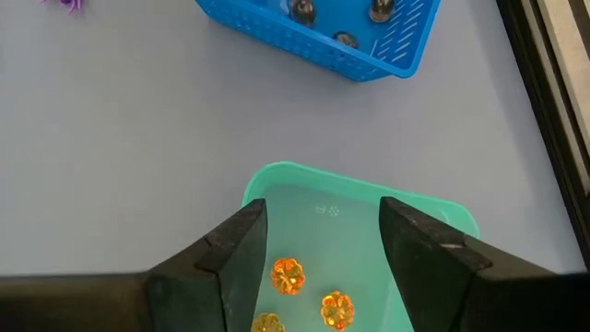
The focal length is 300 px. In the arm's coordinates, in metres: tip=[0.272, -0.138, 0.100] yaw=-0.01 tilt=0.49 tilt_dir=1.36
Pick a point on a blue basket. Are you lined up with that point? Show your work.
Blue basket: at (392, 41)
Where the gripper would land: (293, 211)
Error right in the image ~ 0.064 m
Error up in the image ~ 0.116 m
Image right, in the arm's axes = (cos(yaw), sin(yaw)) = (cos(-0.01), sin(-0.01)) = (1.000, -0.010)
Image up, in the arm's axes = (-sin(yaw), cos(yaw)) = (0.010, 1.000)
Move = error right * image right + error up * image up = 0.064 * (1.000, -0.010) + 0.116 * (0.010, 1.000) = (0.065, 0.115) m
Goal = tip + move = (0.272, -0.138) + (0.065, 0.115) = (0.337, -0.023) m
Length of the move = sqrt(0.065**2 + 0.115**2) = 0.132 m
Lined up (within 0.02 m)? 0.132 >= 0.02, so no
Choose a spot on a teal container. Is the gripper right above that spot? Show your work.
Teal container: at (323, 203)
Where the gripper would land: (293, 211)
Error right in the image ~ 0.021 m
Error up in the image ~ 0.005 m
Image right, in the arm's axes = (cos(yaw), sin(yaw)) = (cos(-0.01), sin(-0.01)) = (1.000, -0.010)
Image up, in the arm's axes = (-sin(yaw), cos(yaw)) = (0.010, 1.000)
Move = error right * image right + error up * image up = 0.021 * (1.000, -0.010) + 0.005 * (0.010, 1.000) = (0.021, 0.005) m
Goal = tip + move = (0.272, -0.138) + (0.021, 0.005) = (0.293, -0.133) m
Length of the move = sqrt(0.021**2 + 0.005**2) = 0.022 m
Lined up (within 0.02 m)? 0.022 >= 0.02, so no
